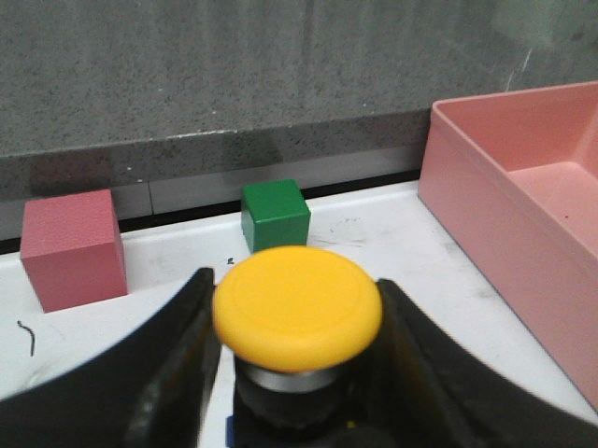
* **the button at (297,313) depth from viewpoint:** 9.8 cm
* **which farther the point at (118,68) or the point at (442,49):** the point at (442,49)
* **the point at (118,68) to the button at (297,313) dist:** 41.7 cm
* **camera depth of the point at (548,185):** 51.3 cm
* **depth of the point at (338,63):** 49.3 cm
